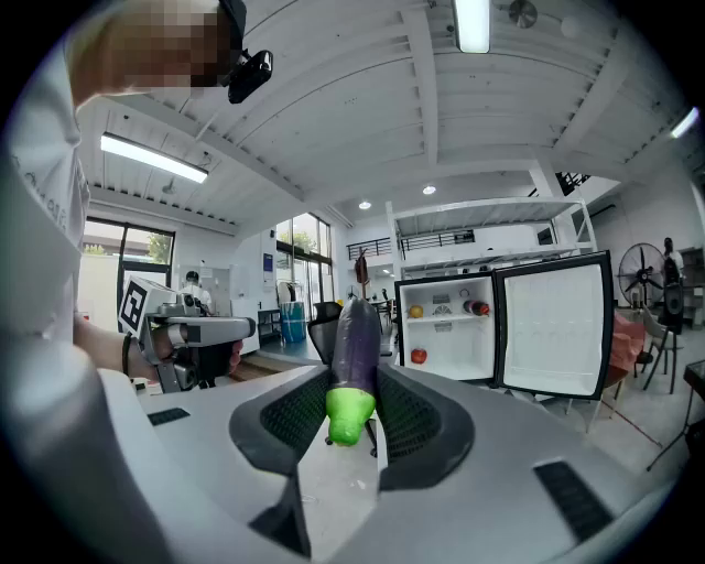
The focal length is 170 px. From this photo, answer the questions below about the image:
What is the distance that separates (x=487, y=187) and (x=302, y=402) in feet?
16.658

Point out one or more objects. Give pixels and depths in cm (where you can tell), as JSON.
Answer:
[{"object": "fridge", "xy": [447, 331], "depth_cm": 77.9}, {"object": "eggplant", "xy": [357, 344]}]

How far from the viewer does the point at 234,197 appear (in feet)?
7.190

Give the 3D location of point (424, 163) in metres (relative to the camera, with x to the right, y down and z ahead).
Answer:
(0.899, -1.482, 1.727)

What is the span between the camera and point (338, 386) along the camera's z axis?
0.319ft

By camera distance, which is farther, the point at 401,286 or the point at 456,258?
the point at 456,258

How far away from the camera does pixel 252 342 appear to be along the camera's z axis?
2.786m

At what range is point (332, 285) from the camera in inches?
267.10

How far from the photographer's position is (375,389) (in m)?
0.100

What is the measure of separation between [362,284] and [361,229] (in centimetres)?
595.7

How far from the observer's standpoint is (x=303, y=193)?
7.838ft

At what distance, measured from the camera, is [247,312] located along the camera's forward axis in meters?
2.911

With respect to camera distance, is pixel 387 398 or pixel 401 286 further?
pixel 401 286

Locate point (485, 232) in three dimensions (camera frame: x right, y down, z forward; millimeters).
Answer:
(4467, -1657, 4622)

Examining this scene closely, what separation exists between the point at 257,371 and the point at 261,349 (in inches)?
29.33

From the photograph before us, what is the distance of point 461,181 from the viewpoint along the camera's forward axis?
3189 mm

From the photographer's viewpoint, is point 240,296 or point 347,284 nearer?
point 240,296

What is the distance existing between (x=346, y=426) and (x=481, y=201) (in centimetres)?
162.9
